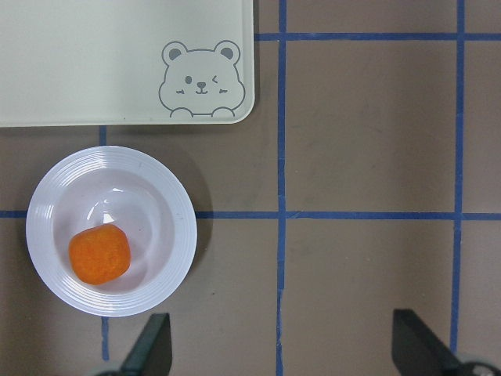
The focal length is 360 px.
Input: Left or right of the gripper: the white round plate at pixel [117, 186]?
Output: Confirmed: left.
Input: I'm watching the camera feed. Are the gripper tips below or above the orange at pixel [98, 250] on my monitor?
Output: The gripper tips appear below the orange at pixel [98, 250] in the picture.
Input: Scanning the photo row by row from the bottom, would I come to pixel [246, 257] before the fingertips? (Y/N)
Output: N.
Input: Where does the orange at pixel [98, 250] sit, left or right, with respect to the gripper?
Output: Going by the photo, left.
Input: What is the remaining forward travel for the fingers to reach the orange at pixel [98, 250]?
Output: Roughly 27.6cm ahead of the tips.
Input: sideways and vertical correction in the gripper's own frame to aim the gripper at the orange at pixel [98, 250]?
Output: Go 19.9cm to the left and 4.9cm down.
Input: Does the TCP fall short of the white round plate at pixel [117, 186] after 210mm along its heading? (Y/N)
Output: Y
